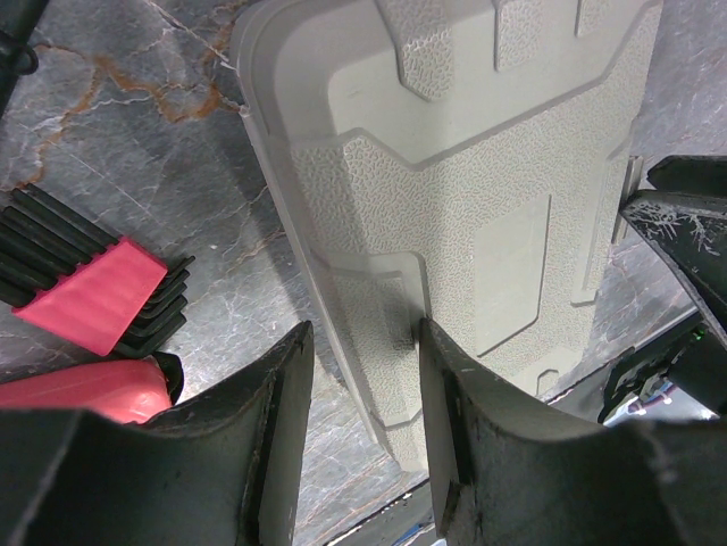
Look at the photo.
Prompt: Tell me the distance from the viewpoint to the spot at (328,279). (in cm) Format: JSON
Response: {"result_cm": 12.3}

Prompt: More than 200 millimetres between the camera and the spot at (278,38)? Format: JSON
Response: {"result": false}

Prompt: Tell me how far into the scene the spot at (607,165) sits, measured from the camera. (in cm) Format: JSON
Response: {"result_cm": 14.7}

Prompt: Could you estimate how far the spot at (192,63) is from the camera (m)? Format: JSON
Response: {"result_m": 0.115}

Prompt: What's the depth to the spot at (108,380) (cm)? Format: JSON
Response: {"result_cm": 13.6}

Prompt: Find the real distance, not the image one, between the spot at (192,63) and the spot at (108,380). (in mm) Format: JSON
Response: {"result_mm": 96}

